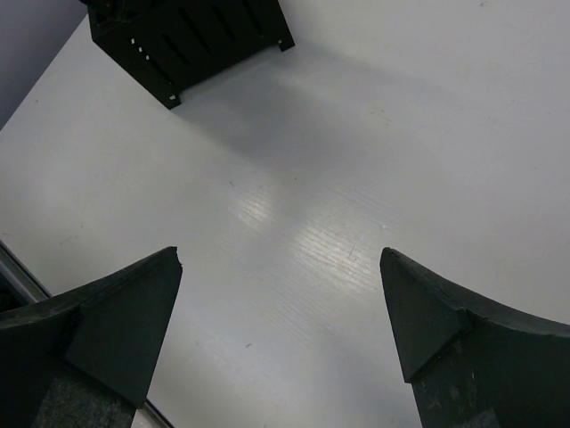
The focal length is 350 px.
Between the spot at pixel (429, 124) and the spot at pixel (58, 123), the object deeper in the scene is the spot at pixel (58, 123).
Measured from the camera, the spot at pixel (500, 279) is 300 millimeters away.
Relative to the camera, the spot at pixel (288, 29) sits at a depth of 412 millimeters.
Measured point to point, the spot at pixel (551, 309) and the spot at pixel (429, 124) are 200 millimeters apart.
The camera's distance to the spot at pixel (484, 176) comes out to 329 millimeters.
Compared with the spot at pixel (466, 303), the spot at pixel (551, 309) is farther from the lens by 197 millimeters.
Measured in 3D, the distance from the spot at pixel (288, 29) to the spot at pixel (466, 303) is 407 millimeters.
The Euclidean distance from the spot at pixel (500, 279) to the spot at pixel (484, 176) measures 96 millimeters.
